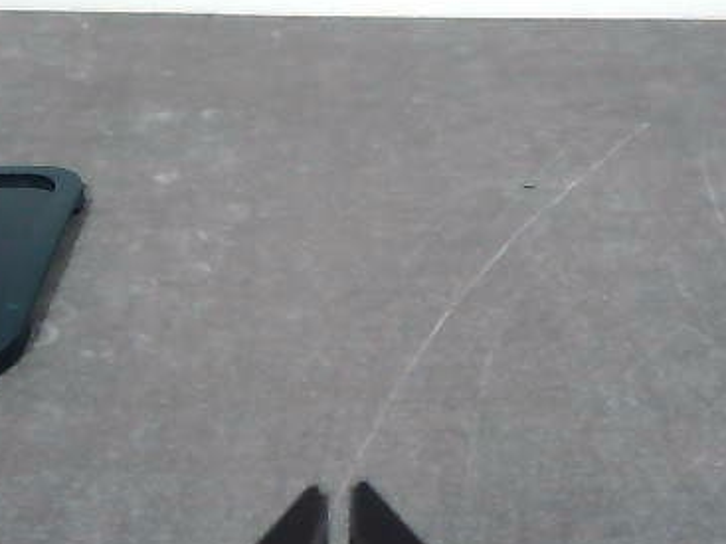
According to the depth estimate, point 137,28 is 26 in from the camera.
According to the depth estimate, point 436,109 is 21 in from the camera.
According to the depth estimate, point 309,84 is 22 in from the camera.
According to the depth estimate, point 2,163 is 18 in from the camera.
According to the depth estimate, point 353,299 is 14 in from the camera.
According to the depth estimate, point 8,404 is 12 in from the camera.
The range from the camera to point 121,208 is 17 in.
